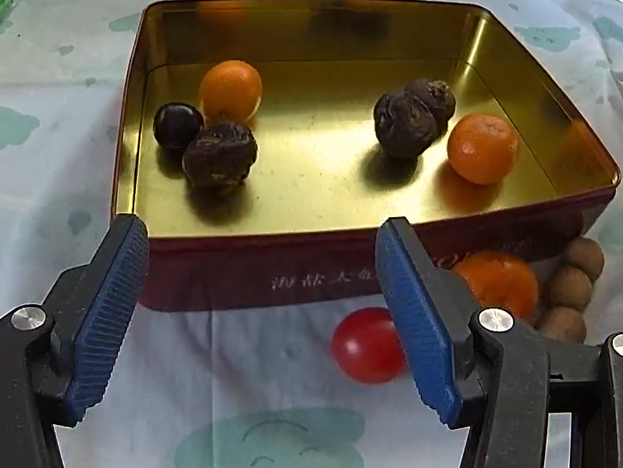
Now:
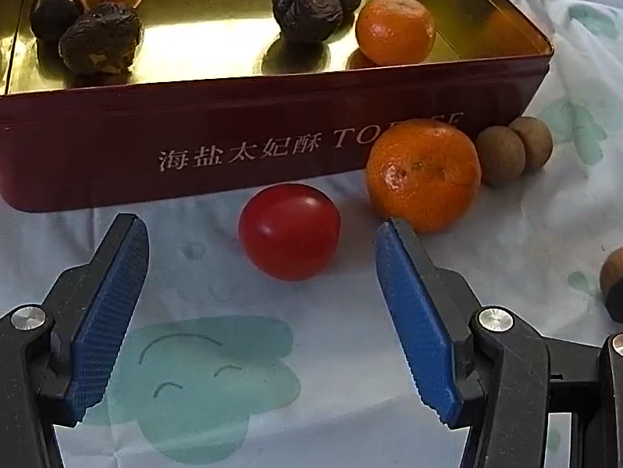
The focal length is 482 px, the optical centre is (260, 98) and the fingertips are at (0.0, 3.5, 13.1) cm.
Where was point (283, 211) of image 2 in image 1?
[369, 329]
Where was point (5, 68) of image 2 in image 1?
[132, 175]
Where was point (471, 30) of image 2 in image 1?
[553, 138]
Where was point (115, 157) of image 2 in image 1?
[232, 269]
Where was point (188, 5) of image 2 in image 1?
[297, 109]
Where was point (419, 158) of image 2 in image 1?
[485, 290]
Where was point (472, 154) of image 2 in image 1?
[533, 287]
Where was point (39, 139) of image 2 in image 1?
[166, 248]
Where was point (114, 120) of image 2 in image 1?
[233, 238]
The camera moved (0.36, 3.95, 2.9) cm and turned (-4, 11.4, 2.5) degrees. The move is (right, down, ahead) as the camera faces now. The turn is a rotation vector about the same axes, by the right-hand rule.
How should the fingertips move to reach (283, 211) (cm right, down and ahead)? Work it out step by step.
Same point in image 1: (369, 329)
Lens distortion: too large to triangulate
Depth ≈ 13.7 cm
Right of the camera = (x - centre x) × depth / focal length = (283 - 260) × 13.7 / 482 = 0.7 cm
Down from the camera = (y - centre y) × depth / focal length = (211 - 98) × 13.7 / 482 = 3.2 cm
From the fingertips = (right, down, depth) - fingertips = (0.7, 3.2, 13.7) - (0.0, 3.5, 13.1) = (0.7, -0.3, 0.6) cm
Between the fingers? maybe
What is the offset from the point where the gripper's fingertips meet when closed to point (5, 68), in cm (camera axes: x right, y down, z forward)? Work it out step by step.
Same point in image 1: (132, 175)
Lens distortion: too large to triangulate
Depth ≈ 18.7 cm
Right of the camera ≈ -11.1 cm
Down from the camera ≈ -1.3 cm
From the fingertips = (right, down, depth) - fingertips = (-11.1, -1.3, 18.7) - (0.0, 3.5, 13.1) = (-11.1, -4.8, 5.6) cm
Between the fingers? no
